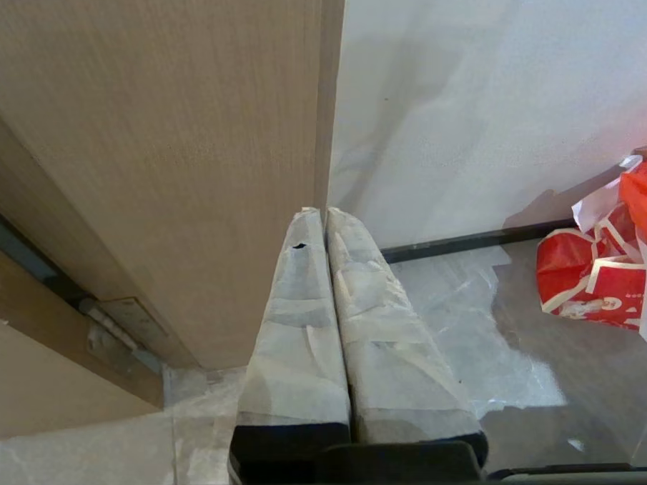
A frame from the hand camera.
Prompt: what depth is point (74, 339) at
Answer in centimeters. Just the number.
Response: 43.9

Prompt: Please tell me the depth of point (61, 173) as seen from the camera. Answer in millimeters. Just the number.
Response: 286

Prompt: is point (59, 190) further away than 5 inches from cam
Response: yes

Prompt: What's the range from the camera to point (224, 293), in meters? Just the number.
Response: 0.500

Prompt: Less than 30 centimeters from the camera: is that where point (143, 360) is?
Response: no

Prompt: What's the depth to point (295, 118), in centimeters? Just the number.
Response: 28.7

